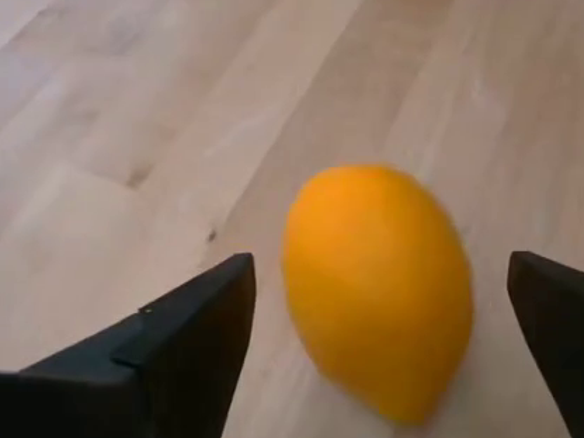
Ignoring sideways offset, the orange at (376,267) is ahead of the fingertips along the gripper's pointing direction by 0.010 meters.
